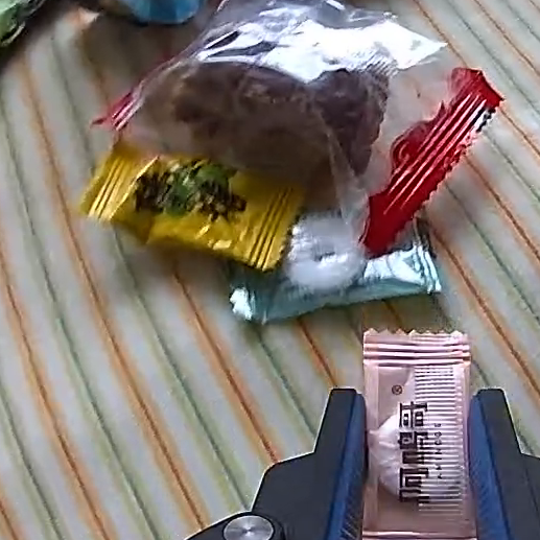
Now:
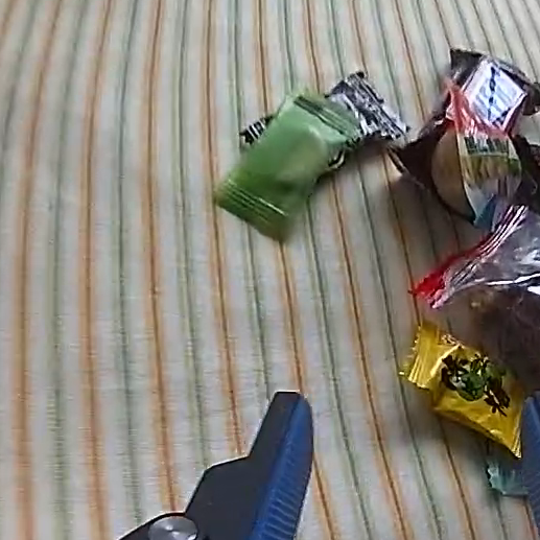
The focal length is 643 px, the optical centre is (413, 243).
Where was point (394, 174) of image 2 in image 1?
[87, 19]
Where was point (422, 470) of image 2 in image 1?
[153, 323]
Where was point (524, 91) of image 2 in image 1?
out of view
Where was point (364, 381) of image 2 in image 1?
[70, 243]
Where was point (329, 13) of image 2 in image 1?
out of view
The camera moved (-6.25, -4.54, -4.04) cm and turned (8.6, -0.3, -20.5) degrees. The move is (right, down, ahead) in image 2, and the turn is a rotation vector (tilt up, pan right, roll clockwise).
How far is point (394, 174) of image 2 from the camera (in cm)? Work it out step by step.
In image 1: (87, 19)
Lens distortion: too large to triangulate
Depth by eye: about 20.8 cm
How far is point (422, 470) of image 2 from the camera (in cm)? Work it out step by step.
In image 1: (153, 323)
Lens distortion: too large to triangulate
Depth by eye: about 16.6 cm
